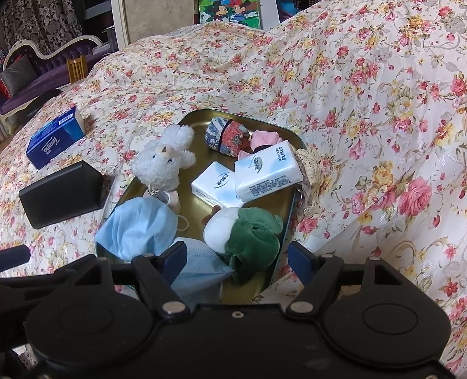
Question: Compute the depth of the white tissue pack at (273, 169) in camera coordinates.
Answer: Somewhere near 22.7 cm.

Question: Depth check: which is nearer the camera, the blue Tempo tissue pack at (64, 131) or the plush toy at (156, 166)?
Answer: I'd say the plush toy.

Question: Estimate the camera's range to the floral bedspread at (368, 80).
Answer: 23.2 cm from the camera.

